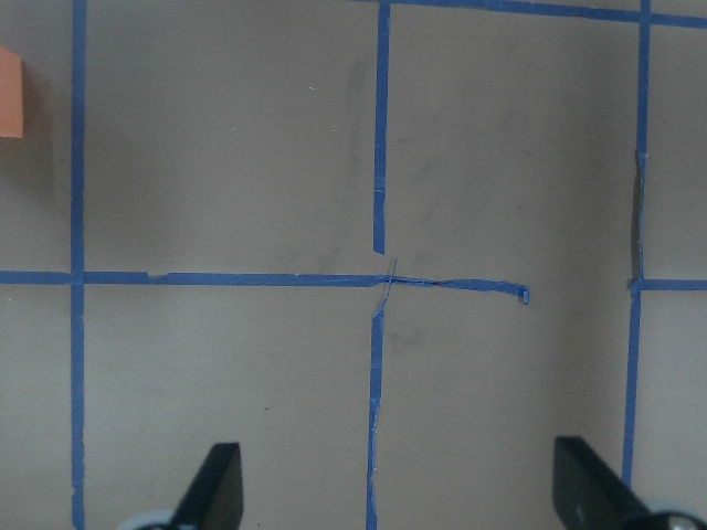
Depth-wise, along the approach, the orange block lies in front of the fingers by 24.3 cm.
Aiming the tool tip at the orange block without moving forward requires 27.5 cm left and 18.7 cm up.
